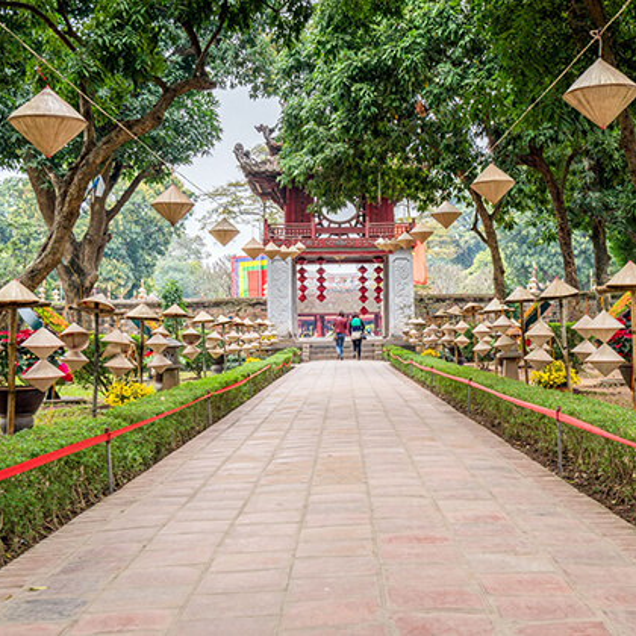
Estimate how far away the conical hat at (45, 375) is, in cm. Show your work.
Edges: (32, 385), (53, 364)
Real size ≈ 27.5 cm
Size in pixels = sqrt((53 - 32)^2 + (385 - 364)^2) = 30 px
Focal length ≈ 610 px
Depth = focal length * real size / size in pixels = 610 * 27.5 / 30 = 559.2 cm
